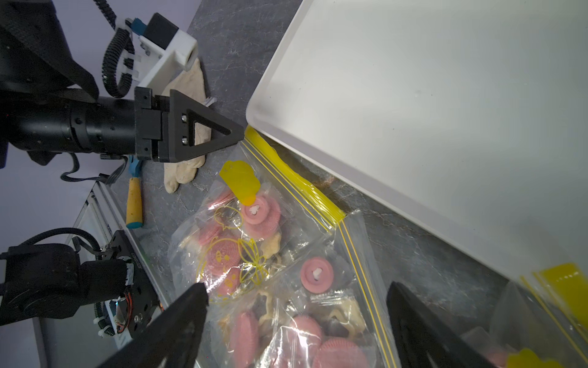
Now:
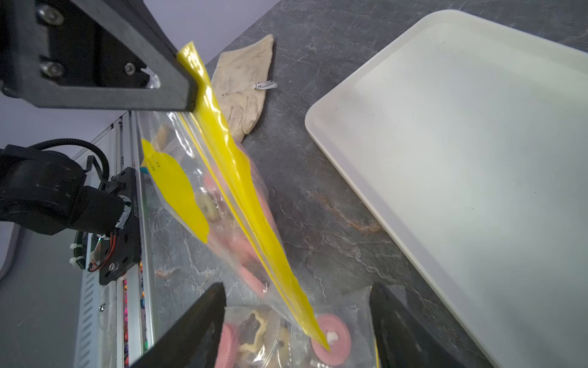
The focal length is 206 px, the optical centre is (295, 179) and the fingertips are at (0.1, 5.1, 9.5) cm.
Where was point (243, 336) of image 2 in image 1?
[257, 312]
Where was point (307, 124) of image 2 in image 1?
[249, 121]
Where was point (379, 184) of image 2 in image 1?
[323, 143]
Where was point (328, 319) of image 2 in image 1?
[310, 262]
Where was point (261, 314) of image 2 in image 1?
[265, 289]
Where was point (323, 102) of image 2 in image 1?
[257, 96]
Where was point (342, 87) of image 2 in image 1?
[267, 76]
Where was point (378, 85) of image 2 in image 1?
[295, 61]
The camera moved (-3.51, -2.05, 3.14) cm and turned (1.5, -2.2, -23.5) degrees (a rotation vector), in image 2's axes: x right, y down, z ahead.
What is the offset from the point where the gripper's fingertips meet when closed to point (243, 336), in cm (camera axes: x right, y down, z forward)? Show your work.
Same point in image 1: (257, 312)
Lens distortion: small
With the camera's turn undone = (257, 312) rotated by (-1.5, 2.2, 23.5) degrees = (213, 293)
Shift in y = 293 − 336 = -43 px
Pixels from centre = 293 − 179 = 114 px
Depth = (focal length × move down − pixels from centre × move ahead) / shift = (206 × (-2.05) − 114 × 3.14) / (-43) = (-422.3 − 357.96) / (-43) = -780.26 / (-43) = 18.1 cm
Right of the camera ≈ -4.5 cm
Down from the camera ≈ 12.9 cm
From the fingertips = (right, down, depth) − fingertips = (-4.5, 12.9, 18.1) − (0.1, 5.1, 9.5) = (-4.6, 7.8, 8.6) cm
Between the fingers? no
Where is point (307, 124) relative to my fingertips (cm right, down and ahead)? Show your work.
Same point in image 1: (249, 121)
Lens distortion: small, but non-square pixels can throw off triangulation
Estimated depth ≈ 26.2 cm
Right of the camera ≈ 1.5 cm
Down from the camera ≈ -6.5 cm
From the fingertips = (right, down, depth) − fingertips = (1.5, -6.5, 26.2) − (0.1, 5.1, 9.5) = (1.4, -11.6, 16.7) cm
Between the fingers? no
